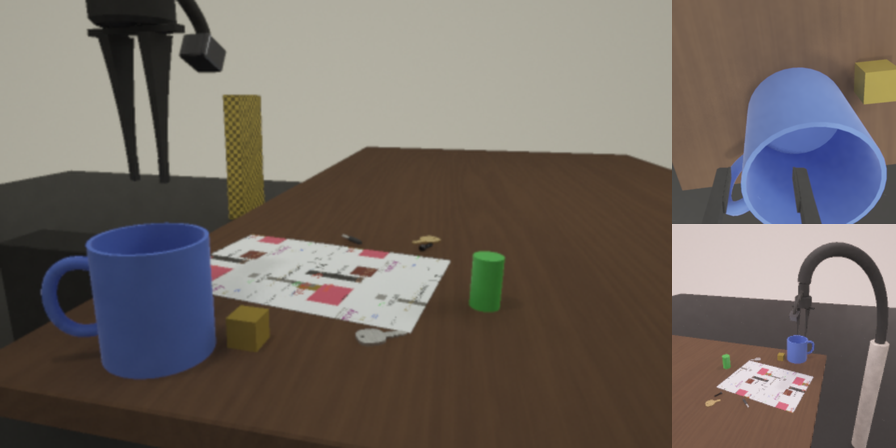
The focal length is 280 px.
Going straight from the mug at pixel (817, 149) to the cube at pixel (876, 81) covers 0.087m.
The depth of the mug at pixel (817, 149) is 0.271m.
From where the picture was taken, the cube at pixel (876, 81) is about 0.221m away.
